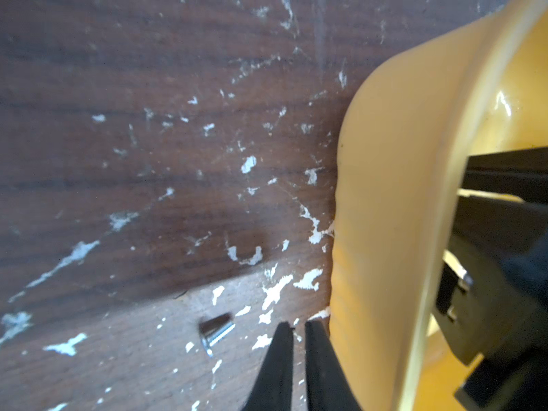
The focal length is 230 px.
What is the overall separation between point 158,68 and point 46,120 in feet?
0.117

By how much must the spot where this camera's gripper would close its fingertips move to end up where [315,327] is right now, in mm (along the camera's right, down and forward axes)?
(7, -6, -9)

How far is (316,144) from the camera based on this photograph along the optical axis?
107 millimetres

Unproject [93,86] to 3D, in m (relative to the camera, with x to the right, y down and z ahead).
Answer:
(-0.056, -0.035, 0.077)

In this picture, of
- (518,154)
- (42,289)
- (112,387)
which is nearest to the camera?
(518,154)

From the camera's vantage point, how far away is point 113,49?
0.076m

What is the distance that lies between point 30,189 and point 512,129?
0.823ft

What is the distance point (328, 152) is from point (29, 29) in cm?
10.5

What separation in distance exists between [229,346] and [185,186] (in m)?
0.084

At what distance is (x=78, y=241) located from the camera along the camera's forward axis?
0.089m

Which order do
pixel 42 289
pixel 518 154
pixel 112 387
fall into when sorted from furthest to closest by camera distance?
pixel 112 387, pixel 42 289, pixel 518 154

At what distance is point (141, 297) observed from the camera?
0.335 ft

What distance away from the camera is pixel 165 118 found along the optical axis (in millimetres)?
86

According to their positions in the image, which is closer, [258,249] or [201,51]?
[201,51]

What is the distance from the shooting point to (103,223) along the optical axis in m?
0.089

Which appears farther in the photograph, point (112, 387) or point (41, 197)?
point (112, 387)

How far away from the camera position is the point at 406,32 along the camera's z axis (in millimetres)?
105

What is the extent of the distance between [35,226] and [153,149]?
4.3 centimetres

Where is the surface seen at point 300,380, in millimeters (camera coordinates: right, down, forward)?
(18, 108, 153)

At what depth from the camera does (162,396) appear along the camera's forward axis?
0.120 metres

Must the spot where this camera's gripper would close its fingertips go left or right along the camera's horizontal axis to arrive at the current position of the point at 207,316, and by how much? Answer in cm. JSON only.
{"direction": "left", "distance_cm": 4.1}

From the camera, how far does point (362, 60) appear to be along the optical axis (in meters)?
0.102

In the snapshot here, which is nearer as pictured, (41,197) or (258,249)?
(41,197)

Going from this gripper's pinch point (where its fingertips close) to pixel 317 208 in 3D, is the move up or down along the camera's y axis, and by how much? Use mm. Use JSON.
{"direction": "up", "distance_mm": 48}

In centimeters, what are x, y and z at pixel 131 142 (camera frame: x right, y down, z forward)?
(-4.9, -2.0, 8.5)

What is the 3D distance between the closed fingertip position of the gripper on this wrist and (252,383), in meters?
0.069

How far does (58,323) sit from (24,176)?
52mm
